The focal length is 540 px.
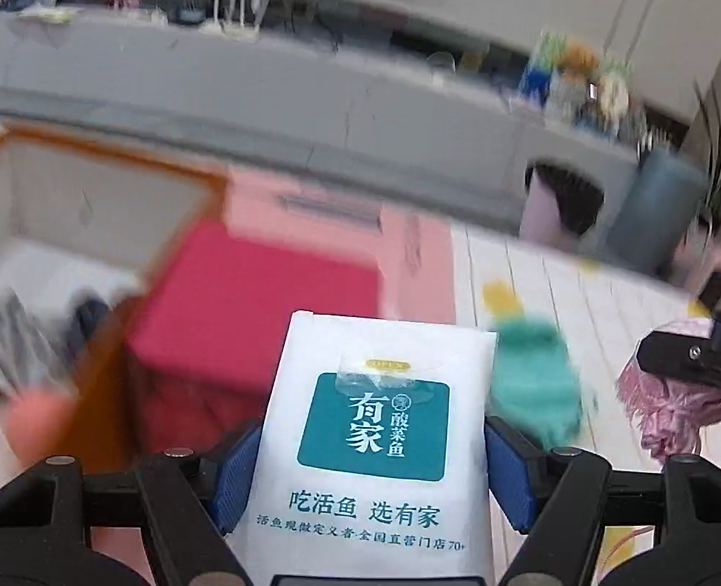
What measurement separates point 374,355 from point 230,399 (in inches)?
4.98

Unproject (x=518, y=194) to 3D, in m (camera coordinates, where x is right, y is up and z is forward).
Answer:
(0.547, 0.345, 1.812)

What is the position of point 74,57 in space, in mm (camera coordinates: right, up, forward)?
(-1017, 831, 1598)

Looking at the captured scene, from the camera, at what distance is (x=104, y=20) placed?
1.54 m

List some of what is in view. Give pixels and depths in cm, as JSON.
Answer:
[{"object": "white tissue pack", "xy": [375, 432], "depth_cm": 12.7}, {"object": "orange-rimmed open box", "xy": [35, 223], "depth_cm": 42.3}, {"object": "red box", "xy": [260, 308], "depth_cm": 26.4}, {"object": "teal soft toy", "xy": [534, 378], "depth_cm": 41.3}]

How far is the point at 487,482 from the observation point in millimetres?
120

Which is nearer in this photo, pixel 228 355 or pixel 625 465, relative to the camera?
pixel 228 355

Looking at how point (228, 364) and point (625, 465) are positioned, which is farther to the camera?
point (625, 465)

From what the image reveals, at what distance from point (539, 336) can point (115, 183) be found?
1.237 feet

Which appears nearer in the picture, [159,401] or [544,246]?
[159,401]

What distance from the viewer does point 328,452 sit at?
0.409ft

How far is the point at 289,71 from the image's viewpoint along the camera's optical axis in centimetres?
162.6

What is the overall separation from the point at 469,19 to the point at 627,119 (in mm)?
695

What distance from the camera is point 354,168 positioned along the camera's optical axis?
5.610ft

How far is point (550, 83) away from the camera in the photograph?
1.77 metres

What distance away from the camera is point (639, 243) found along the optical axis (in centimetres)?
166.6

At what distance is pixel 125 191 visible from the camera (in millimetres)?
399
